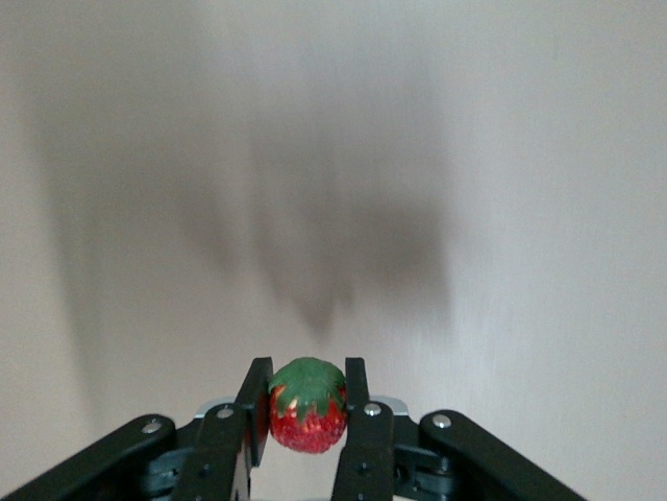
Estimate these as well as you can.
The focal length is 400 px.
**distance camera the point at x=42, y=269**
It's roughly 24.0 cm from the lens.

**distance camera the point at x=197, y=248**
It's roughly 22.4 cm from the lens.

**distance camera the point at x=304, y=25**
It's roughly 20.7 cm from the lens.

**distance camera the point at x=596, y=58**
It's roughly 18.5 cm from the lens.

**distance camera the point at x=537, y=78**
It's roughly 19.0 cm from the lens.

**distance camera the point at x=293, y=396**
It's roughly 13.1 cm from the lens.

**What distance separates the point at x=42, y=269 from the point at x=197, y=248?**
That's roughly 10.2 cm.

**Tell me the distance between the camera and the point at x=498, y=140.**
19.4 cm.

